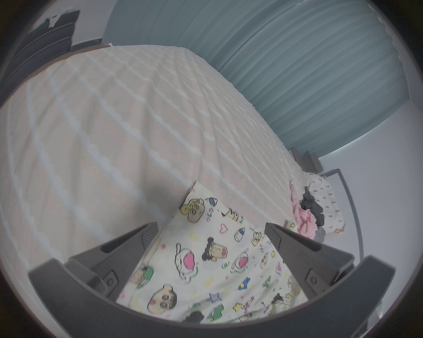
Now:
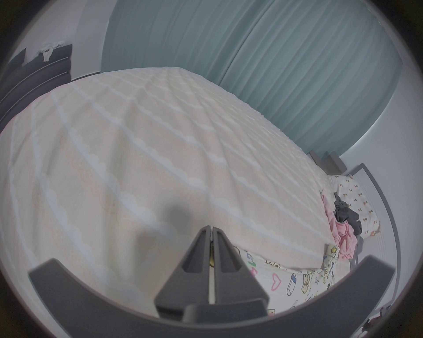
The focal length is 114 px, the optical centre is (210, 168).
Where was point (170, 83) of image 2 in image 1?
[177, 67]
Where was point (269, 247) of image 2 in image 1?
[237, 201]
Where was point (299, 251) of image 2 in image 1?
[260, 213]
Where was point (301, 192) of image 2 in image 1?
[271, 175]
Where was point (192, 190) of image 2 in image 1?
[192, 154]
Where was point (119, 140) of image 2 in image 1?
[144, 115]
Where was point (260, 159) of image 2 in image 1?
[241, 143]
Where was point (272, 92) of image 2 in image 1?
[268, 88]
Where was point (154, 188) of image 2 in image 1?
[170, 149]
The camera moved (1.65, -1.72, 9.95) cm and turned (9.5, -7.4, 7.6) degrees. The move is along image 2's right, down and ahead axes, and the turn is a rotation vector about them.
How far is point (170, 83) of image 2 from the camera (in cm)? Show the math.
In image 1: (177, 67)
Lens distortion: too large to triangulate
Depth ≈ 37.1 cm
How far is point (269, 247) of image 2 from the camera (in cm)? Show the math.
In image 1: (237, 201)
Lens distortion: too large to triangulate
Depth ≈ 15.3 cm
